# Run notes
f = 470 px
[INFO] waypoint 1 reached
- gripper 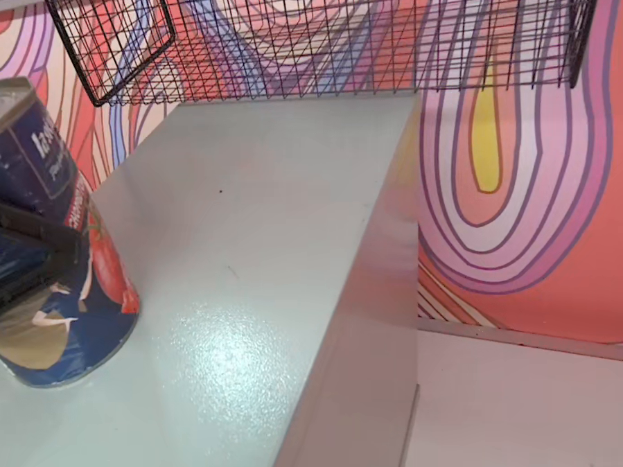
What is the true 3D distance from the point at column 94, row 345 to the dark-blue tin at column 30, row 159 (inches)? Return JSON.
{"answer_in": 3.2}
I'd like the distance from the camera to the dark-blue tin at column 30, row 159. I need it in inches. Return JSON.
{"answer_in": 6.5}
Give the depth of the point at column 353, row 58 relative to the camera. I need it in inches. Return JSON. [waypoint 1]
{"answer_in": 20.6}
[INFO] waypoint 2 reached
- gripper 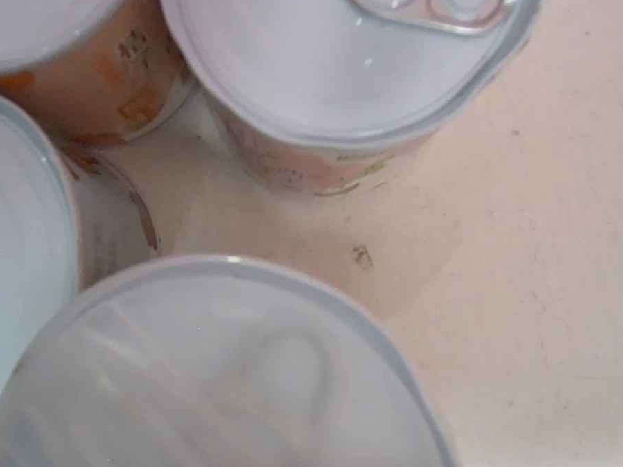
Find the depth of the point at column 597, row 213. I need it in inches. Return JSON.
{"answer_in": 6.2}
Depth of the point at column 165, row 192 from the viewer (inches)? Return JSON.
{"answer_in": 6.0}
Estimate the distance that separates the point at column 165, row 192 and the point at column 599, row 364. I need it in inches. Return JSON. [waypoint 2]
{"answer_in": 5.7}
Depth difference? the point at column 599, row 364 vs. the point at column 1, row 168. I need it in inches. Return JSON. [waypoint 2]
{"answer_in": 2.5}
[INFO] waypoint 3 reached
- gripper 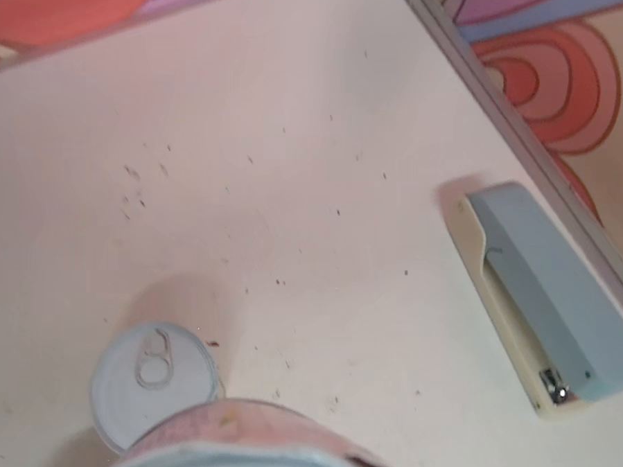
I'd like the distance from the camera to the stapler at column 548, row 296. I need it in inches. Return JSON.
{"answer_in": 12.0}
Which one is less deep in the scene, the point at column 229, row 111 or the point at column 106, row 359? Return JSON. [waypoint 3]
{"answer": "point at column 106, row 359"}
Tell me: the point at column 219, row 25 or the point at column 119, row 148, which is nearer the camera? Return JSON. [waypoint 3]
{"answer": "point at column 119, row 148"}
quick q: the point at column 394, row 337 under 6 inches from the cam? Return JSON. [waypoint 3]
{"answer": false}
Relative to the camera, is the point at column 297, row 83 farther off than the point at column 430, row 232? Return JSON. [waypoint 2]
{"answer": false}
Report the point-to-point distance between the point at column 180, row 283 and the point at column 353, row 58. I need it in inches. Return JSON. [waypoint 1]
{"answer_in": 14.2}
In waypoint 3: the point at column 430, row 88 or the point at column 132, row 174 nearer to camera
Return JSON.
{"answer": "point at column 132, row 174"}
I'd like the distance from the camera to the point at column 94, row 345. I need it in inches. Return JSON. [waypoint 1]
{"answer_in": 7.8}
